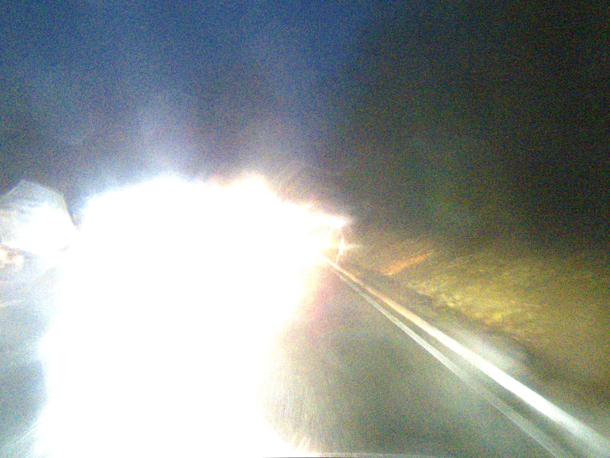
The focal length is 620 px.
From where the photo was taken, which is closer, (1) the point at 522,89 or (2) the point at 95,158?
(1) the point at 522,89

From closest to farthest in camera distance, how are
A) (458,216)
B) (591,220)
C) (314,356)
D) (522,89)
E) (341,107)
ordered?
(314,356) → (591,220) → (522,89) → (458,216) → (341,107)

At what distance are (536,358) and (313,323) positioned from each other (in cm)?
394

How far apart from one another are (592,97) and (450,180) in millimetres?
12579

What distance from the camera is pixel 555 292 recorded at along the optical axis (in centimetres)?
929

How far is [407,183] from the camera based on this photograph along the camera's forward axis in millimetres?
35267

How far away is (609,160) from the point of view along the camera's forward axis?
1446 centimetres

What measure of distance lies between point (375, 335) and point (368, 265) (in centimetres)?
1718

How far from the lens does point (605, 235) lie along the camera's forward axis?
11.0 m

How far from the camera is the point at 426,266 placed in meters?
18.3

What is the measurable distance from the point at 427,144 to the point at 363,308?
18678 millimetres

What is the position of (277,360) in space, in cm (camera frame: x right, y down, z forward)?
(-32, 146, 717)

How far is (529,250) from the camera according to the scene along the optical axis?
1334 cm

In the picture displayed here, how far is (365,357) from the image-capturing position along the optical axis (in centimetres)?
757

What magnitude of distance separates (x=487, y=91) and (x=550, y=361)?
16798mm

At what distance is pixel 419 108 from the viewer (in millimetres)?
29167

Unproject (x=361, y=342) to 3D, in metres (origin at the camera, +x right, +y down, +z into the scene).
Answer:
(0.77, 1.47, 8.38)

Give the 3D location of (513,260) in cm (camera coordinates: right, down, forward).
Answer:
(435, 63, 1278)

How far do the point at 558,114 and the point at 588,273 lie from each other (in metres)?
9.06

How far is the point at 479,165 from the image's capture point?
2182 centimetres

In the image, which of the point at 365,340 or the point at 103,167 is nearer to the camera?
the point at 365,340

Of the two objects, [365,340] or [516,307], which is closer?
[365,340]

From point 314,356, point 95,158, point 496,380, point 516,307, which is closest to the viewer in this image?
point 496,380
